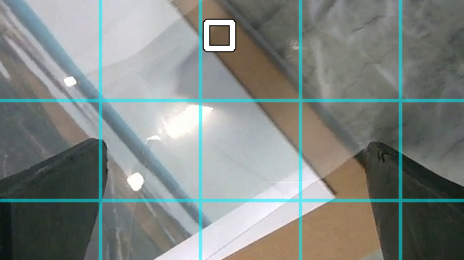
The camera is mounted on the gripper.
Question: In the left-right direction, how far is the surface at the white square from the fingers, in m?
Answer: Left 0.006m

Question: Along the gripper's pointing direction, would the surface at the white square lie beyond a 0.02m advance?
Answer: Yes

